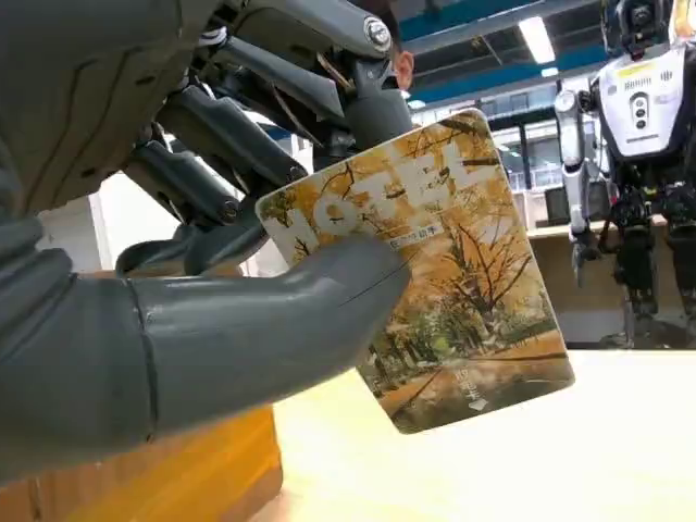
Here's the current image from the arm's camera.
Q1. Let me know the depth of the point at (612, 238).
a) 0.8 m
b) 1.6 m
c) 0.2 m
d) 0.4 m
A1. b) 1.6 m

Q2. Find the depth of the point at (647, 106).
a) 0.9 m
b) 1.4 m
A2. b) 1.4 m

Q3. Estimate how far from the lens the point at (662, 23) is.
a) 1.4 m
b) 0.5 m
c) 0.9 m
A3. a) 1.4 m

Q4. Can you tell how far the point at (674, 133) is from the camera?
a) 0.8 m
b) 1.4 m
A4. b) 1.4 m

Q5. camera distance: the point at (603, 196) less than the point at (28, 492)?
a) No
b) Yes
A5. a) No

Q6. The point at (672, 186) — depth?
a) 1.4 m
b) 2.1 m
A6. a) 1.4 m

